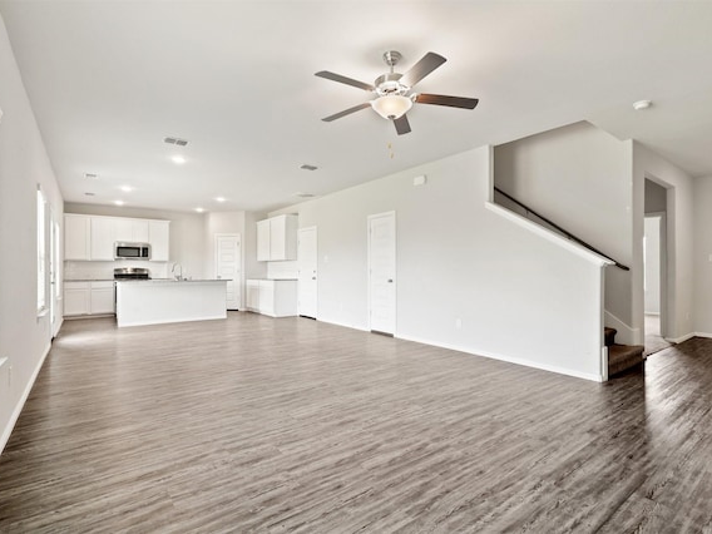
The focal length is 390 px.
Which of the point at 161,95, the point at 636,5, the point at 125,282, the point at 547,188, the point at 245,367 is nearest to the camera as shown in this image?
the point at 636,5

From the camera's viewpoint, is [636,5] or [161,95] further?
[161,95]

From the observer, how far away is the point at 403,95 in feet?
9.97

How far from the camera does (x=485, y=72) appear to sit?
3173mm

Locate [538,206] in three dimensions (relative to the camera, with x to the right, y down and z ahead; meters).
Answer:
(2.58, -0.86, 5.52)

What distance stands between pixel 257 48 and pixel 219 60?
14.7 inches

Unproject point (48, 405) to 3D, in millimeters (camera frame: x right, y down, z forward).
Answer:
(-2590, 1167, 3358)

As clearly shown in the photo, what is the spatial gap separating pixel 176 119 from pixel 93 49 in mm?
1305

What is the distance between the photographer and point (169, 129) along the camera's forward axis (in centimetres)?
448

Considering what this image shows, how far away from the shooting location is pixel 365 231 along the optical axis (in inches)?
284

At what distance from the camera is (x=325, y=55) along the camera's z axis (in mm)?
2942

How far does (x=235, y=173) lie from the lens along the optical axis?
258 inches

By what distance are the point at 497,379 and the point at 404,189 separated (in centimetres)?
340

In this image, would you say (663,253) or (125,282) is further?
(125,282)

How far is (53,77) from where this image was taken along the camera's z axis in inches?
130

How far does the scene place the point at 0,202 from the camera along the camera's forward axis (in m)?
2.58

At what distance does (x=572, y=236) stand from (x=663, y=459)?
332 centimetres

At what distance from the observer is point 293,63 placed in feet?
10.0

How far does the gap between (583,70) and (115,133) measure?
15.9ft

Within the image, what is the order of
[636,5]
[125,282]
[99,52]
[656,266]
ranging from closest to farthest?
[636,5] → [99,52] → [125,282] → [656,266]

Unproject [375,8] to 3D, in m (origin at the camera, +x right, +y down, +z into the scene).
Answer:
(0.12, -1.58, 2.40)

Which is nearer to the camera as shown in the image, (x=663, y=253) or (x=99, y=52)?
(x=99, y=52)

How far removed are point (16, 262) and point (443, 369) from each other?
4070 millimetres
